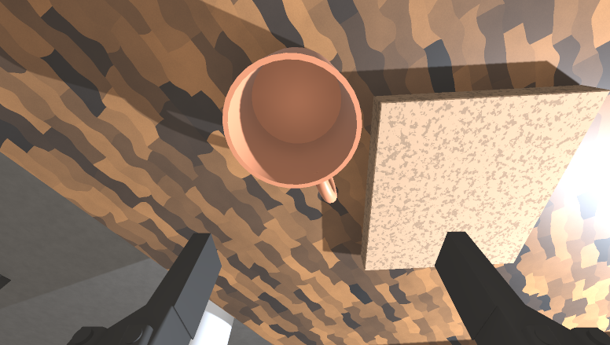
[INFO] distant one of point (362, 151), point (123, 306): Point (123, 306)
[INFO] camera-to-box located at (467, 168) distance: 0.215 m
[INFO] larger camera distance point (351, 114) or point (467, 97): Point (467, 97)
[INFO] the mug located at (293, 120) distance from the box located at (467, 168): 0.164 m
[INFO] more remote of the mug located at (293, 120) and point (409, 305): Point (409, 305)
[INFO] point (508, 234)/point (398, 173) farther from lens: Point (508, 234)
